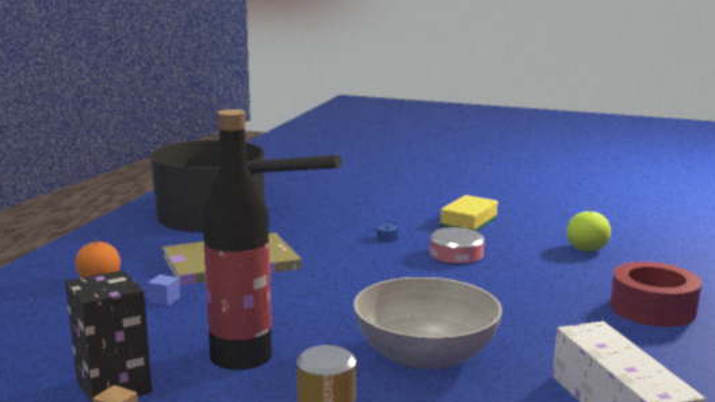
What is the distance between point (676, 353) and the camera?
109.0 cm

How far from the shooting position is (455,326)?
3.671ft

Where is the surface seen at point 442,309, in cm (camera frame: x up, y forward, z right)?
(-14.0, 113.7, 10.9)

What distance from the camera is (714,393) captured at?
998 mm

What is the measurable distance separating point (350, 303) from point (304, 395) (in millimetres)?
450

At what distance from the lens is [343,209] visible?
1.63m

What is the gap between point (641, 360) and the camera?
934 millimetres

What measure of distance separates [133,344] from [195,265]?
363 mm

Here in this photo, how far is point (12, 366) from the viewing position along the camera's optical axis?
1.04 meters

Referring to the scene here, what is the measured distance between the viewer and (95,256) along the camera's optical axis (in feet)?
4.11

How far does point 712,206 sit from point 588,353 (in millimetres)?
851

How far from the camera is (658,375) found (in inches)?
35.55

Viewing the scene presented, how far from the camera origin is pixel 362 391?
0.99 m

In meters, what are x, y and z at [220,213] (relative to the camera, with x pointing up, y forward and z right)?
(-0.014, 0.982, -0.153)

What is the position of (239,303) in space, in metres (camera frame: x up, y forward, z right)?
(-0.119, 1.009, -0.137)

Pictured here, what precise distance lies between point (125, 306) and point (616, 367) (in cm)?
52.4
